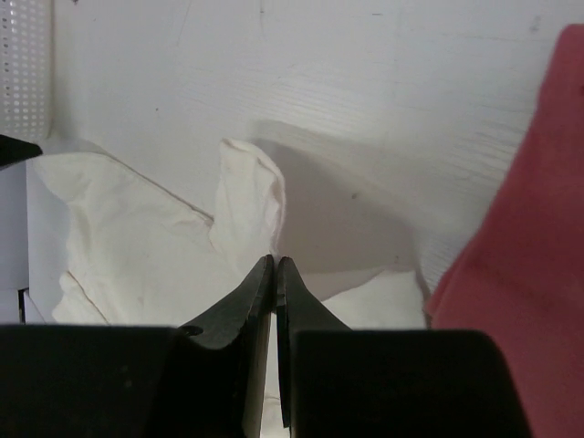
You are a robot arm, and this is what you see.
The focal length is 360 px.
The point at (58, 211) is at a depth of 64.5 cm.
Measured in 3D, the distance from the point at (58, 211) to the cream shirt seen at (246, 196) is 52.0 cm.
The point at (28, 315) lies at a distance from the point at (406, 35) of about 102.7 cm.
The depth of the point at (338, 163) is 24.9 cm.
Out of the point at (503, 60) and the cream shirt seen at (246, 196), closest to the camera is the point at (503, 60).
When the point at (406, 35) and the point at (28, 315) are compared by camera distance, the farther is the point at (28, 315).
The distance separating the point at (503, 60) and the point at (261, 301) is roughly 17.5 cm.
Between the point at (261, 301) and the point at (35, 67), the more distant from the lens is the point at (35, 67).
